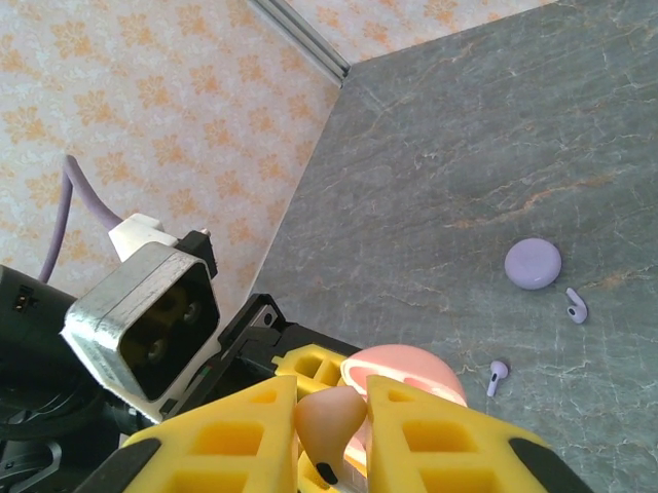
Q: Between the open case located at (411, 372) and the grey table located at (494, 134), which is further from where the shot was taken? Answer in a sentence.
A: When the grey table located at (494, 134) and the open case located at (411, 372) are compared by camera distance, the farther is the grey table.
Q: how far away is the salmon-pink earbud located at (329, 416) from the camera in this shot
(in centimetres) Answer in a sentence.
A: The depth of the salmon-pink earbud located at (329, 416) is 8.3 centimetres.
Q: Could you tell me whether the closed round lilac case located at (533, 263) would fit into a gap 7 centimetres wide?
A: yes
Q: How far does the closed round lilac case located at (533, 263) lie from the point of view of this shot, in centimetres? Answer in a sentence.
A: The closed round lilac case located at (533, 263) has a depth from the camera of 37.0 centimetres.
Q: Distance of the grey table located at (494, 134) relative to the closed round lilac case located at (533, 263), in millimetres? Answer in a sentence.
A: The vector from the closed round lilac case located at (533, 263) to the grey table located at (494, 134) has a length of 191 millimetres.
